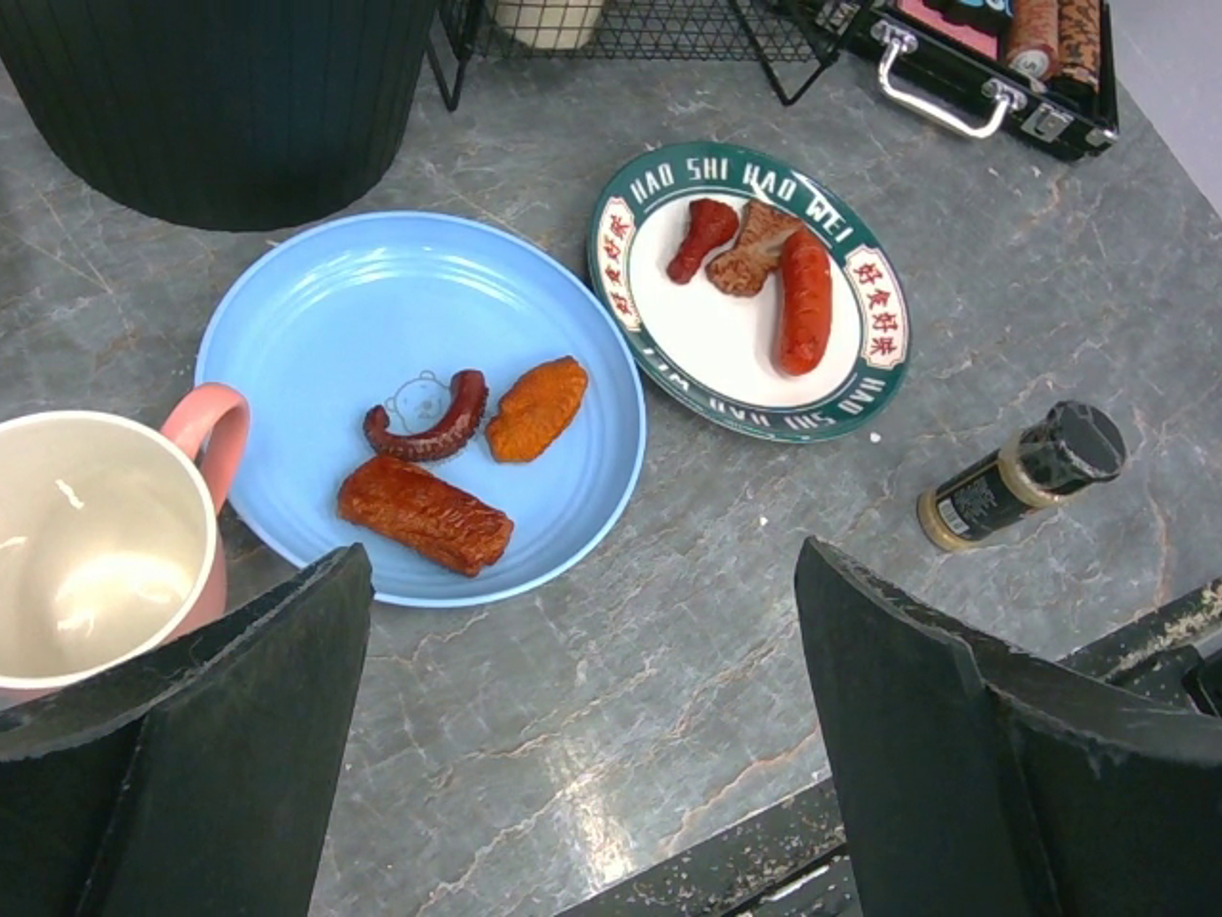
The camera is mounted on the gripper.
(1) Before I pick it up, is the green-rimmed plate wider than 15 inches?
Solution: No.
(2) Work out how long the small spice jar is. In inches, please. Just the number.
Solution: 4
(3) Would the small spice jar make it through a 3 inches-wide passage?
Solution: Yes.
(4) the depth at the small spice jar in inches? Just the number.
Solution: 15
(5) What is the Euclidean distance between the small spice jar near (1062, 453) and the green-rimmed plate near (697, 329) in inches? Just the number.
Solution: 8
